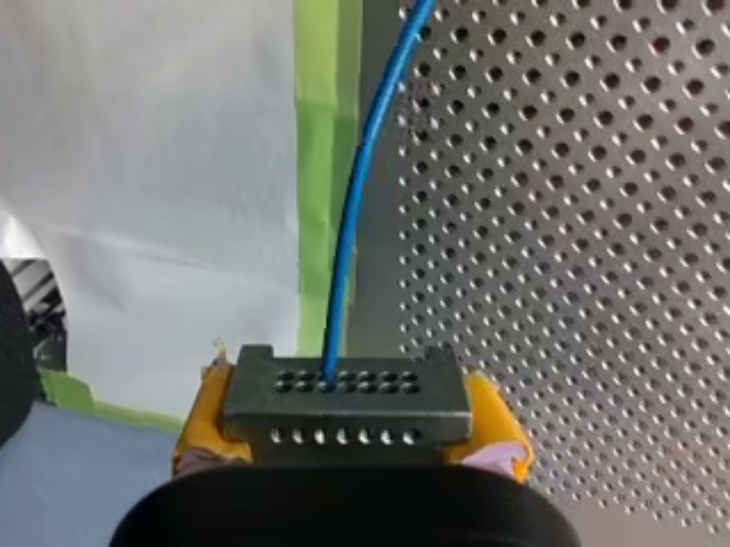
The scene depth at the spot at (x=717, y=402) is 46.3 cm.
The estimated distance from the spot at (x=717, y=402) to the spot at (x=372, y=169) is 27.4 cm.
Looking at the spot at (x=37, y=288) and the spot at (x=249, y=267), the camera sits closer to the spot at (x=249, y=267).
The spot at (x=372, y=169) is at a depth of 44.3 cm.
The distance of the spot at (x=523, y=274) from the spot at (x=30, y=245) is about 45.0 cm.
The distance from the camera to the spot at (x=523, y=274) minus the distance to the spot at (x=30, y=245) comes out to -17.3 cm.
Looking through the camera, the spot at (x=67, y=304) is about 66.7 cm away.
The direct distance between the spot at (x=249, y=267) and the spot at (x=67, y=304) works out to 24.8 cm.
